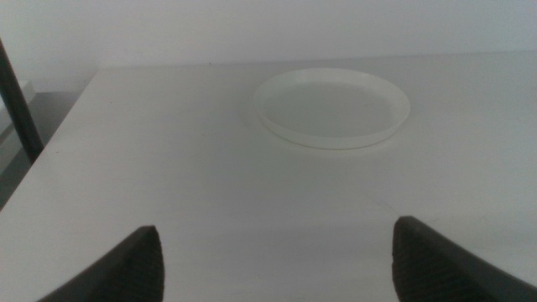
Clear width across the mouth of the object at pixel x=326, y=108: 17.9 cm
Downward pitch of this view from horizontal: 34 deg
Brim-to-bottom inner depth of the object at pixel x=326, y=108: 1.5 cm
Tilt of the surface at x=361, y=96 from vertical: 88 deg
